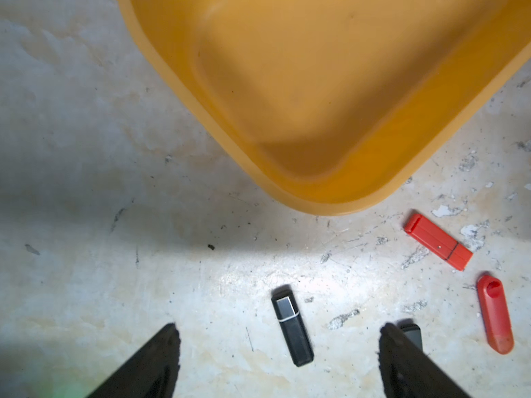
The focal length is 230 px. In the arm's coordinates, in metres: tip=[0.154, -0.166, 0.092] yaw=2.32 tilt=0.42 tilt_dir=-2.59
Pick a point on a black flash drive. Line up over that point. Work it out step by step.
Black flash drive: pixel (288, 316)
Where the gripper would land: (276, 266)
Gap right in the picture ≈ 0.008 m
Gap up in the picture ≈ -0.036 m
Picture right, in the arm's axes = (cos(yaw), sin(yaw)) = (cos(2.32), sin(2.32)) = (-0.681, 0.732)
Picture up, in the arm's axes = (-sin(yaw), cos(yaw)) = (-0.732, -0.681)
Move = gap right * picture right + gap up * picture up = 0.008 * (-0.681, 0.732) + (-0.036) * (-0.732, -0.681) = (0.021, 0.030) m
New position = tip + move = (0.154, -0.166) + (0.021, 0.030) = (0.175, -0.136) m
Distance to move = sqrt(0.021^2 + 0.030^2) = 0.037 m
Lined up to begin with (within 0.02 m)? 0.037 >= 0.02, so no
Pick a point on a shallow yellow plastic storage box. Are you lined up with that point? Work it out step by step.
Shallow yellow plastic storage box: pixel (331, 90)
Where the gripper would land: (276, 266)
Gap right in the picture ≈ 0.041 m
Gap up in the picture ≈ 0.123 m
Picture right, in the arm's axes = (cos(yaw), sin(yaw)) = (cos(2.32), sin(2.32)) = (-0.681, 0.732)
Picture up, in the arm's axes = (-sin(yaw), cos(yaw)) = (-0.732, -0.681)
Move = gap right * picture right + gap up * picture up = 0.041 * (-0.681, 0.732) + 0.123 * (-0.732, -0.681) = (-0.118, -0.054) m
New position = tip + move = (0.154, -0.166) + (-0.118, -0.054) = (0.036, -0.220) m
Distance to move = sqrt((-0.118)^2 + (-0.054)^2) = 0.130 m
Lined up (within 0.02 m)? 0.130 >= 0.02, so no
